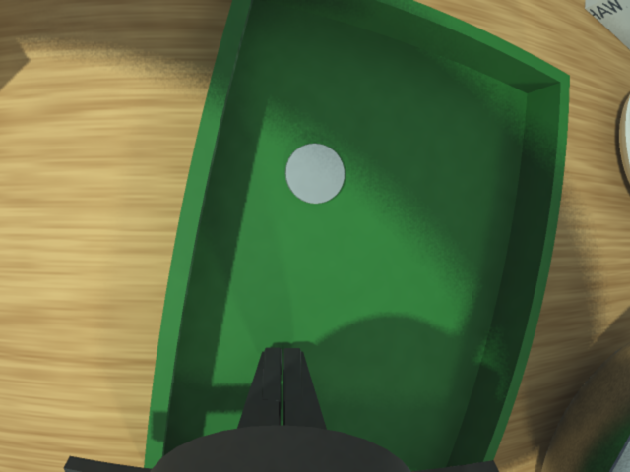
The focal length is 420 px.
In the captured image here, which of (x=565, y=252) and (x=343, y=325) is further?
(x=565, y=252)

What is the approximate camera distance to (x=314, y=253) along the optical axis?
0.543ft

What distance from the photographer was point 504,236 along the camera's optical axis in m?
0.187

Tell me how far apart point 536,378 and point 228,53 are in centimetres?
21.7

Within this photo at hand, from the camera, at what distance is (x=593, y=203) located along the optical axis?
0.675 feet

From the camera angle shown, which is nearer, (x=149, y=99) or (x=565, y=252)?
(x=149, y=99)

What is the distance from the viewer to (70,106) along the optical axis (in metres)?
0.142

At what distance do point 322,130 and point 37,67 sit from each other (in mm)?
122

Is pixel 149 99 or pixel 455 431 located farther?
pixel 455 431

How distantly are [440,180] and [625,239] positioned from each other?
14.7 cm

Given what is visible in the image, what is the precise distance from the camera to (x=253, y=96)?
156mm

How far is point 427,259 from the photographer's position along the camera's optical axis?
0.178m

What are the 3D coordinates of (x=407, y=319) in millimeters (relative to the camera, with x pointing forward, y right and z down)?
(177, 40, 36)

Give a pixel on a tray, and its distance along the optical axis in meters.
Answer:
[379,257], 0.172 meters

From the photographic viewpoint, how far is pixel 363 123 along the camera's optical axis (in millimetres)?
167

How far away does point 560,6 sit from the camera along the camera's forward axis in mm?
196

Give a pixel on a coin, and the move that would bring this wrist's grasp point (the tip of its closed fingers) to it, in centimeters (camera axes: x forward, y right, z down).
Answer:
(314, 173), offset (0.2, 1.2, -7.3)

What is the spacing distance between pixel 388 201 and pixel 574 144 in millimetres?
122

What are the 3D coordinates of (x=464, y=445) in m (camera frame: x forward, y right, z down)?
(0.181, 0.074, 0.102)
